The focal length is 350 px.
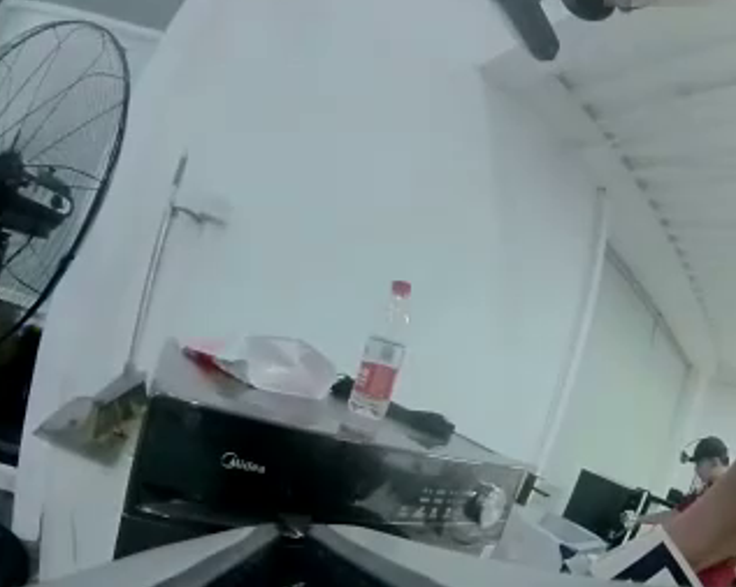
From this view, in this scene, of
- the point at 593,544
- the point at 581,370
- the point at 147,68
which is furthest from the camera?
the point at 581,370

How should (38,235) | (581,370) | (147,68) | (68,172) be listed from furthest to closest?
(581,370) → (68,172) → (147,68) → (38,235)

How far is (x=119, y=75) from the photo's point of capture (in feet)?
3.605

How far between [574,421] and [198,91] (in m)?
2.760

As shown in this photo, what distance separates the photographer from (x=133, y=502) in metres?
0.250

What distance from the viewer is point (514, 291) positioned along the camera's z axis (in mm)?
1632

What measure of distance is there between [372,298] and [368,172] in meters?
0.443

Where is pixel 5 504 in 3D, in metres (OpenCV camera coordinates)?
(-1.311, 0.738, 0.707)

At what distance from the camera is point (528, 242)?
5.518 ft

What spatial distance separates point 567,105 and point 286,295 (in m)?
1.778

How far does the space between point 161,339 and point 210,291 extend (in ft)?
0.677

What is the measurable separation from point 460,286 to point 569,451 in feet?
5.638

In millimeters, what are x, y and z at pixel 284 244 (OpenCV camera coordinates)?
(-259, -159, 1095)

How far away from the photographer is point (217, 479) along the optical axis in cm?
28.8

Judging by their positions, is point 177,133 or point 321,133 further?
point 321,133

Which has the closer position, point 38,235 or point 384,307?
point 38,235

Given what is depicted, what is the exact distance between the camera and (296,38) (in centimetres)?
111.9

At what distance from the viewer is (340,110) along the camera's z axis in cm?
119.7

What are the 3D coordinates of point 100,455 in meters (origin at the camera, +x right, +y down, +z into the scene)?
(-0.617, 0.367, 0.609)

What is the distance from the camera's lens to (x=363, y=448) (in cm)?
36.3

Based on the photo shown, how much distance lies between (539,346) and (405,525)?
1.593 metres

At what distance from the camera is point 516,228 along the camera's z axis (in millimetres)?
1638

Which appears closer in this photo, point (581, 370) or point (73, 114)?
point (73, 114)
